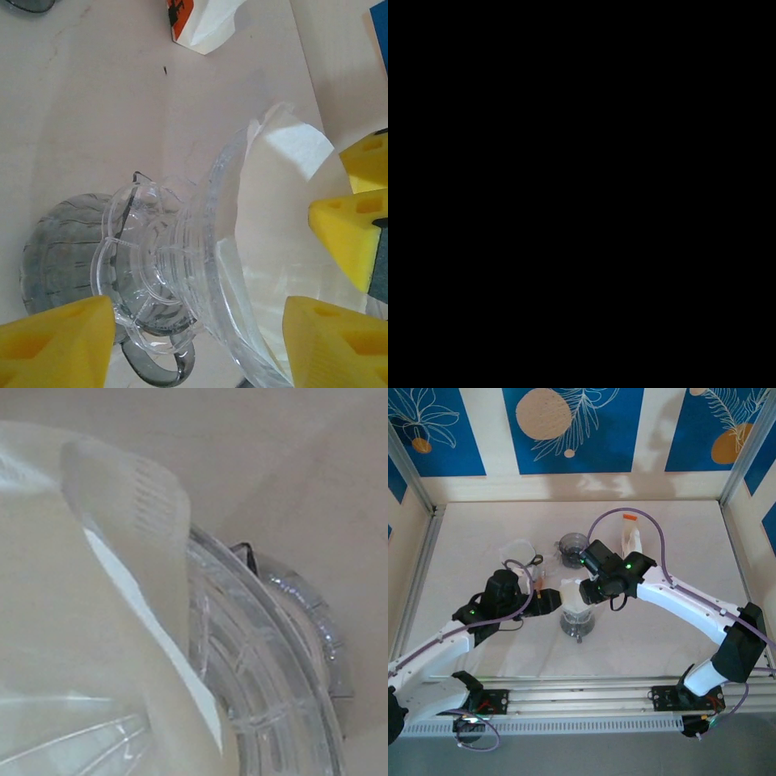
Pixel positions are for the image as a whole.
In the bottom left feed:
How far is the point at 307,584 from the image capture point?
0.256 meters

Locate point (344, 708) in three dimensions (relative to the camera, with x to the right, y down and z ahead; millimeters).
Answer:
(63, 53, 250)

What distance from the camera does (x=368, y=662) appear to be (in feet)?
0.814

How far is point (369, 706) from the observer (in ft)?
0.811

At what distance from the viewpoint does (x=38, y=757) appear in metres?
0.146

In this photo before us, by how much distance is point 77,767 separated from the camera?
151 millimetres

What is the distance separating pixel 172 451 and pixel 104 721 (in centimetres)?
15.1

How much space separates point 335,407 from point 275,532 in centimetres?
5.8

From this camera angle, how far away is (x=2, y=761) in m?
0.142

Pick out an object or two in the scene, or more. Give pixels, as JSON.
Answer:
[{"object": "dripper", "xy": [281, 732]}]

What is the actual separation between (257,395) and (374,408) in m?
0.050

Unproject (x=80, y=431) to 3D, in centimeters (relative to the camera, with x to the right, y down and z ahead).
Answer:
(-4.8, -6.6, 28.5)

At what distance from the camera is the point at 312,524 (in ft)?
0.841

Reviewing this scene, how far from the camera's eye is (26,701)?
0.144m

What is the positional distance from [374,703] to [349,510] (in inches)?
3.20
